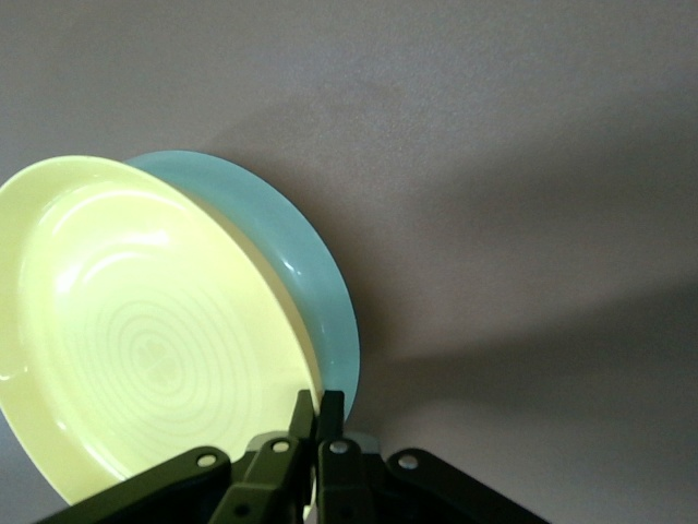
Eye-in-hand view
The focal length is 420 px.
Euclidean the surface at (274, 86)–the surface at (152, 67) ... 63 mm
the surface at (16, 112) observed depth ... 222 mm
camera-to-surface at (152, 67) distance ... 189 mm
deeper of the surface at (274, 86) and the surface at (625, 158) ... the surface at (274, 86)
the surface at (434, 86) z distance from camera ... 152 mm
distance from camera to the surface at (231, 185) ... 182 mm
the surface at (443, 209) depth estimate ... 161 mm
